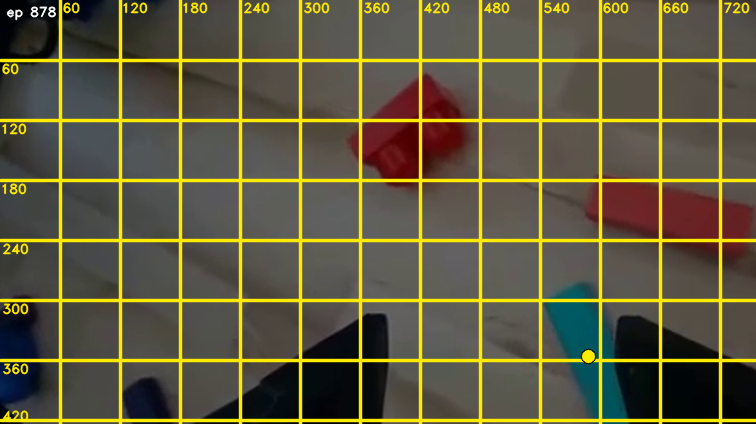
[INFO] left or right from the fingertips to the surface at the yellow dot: right
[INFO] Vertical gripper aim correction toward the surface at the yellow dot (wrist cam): down
